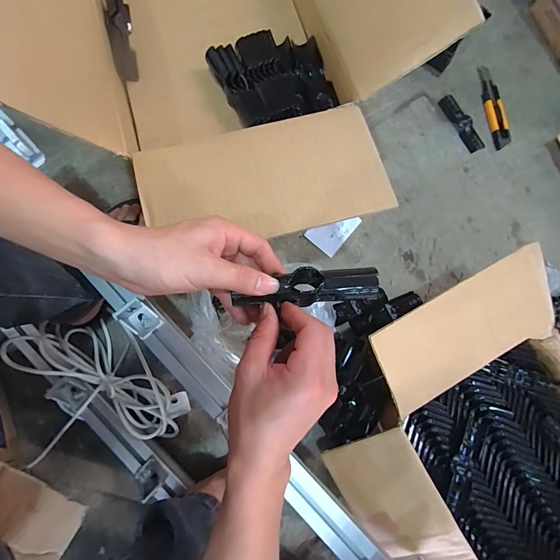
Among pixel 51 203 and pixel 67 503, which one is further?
pixel 67 503

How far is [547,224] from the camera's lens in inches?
26.36

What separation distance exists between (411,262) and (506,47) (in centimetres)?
56.0

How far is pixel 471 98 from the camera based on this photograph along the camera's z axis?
0.715 m

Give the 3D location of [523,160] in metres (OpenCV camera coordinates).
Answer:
(0.497, -0.244, 0.693)

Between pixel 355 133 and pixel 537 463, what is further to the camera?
pixel 537 463

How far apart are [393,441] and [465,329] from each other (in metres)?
0.177

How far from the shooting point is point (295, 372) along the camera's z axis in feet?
0.784

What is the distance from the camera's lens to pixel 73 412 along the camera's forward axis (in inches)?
20.80

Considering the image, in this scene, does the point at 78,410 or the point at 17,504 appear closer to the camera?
the point at 17,504

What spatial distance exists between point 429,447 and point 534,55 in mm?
855

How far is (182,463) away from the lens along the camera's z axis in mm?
546

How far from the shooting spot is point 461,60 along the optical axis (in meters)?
0.743

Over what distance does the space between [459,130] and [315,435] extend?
66.9 centimetres

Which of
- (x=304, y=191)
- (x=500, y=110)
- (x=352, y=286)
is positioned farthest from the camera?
(x=500, y=110)

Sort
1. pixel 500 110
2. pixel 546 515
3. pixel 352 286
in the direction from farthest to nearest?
pixel 500 110 → pixel 546 515 → pixel 352 286

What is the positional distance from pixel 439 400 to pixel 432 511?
0.497 ft

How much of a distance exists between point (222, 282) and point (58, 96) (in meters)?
0.515

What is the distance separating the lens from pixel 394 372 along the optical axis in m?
0.429

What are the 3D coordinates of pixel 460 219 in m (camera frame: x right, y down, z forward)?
(0.354, -0.118, 0.662)

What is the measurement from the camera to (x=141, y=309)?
0.451 metres

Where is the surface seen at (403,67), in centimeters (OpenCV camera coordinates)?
(13.8, -23.8, 37.9)

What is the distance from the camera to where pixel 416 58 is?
37.3cm
